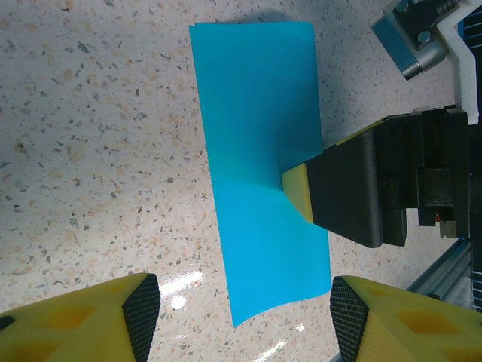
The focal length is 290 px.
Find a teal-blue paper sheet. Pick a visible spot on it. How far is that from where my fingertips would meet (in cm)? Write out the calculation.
Where the fingertips would meet: pixel (244, 288), depth ≈ 9.3 cm
Teal-blue paper sheet: pixel (257, 77), depth ≈ 19.2 cm
Forward = object depth - fingertip depth = 19.2 - 9.3 = 9.9 cm
Right of the fingertips ≈ 0.9 cm
Down from the fingertips ≈ -10.2 cm
Total distance = sqrt(forward^2 + right^2 + down^2) = sqrt(9.9^2 + 0.9^2 + (-10.2)^2) = 14.2 cm
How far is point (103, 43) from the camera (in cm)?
13.8
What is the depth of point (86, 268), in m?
0.136
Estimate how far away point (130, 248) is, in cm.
14.9
